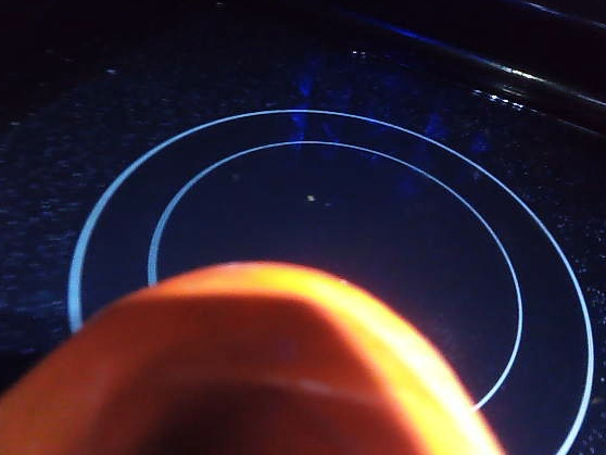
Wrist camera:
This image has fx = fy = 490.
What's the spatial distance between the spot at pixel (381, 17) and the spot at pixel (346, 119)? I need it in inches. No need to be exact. The distance is about 3in.
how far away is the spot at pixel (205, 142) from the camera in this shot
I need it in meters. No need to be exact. Looks like 0.18m.
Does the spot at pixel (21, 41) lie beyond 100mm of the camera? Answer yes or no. Yes.
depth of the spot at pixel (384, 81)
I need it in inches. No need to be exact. It's 9in away.
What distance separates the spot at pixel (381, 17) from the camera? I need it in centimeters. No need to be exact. I'd say 25cm.
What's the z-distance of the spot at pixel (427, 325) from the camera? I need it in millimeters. Maybe 146mm.
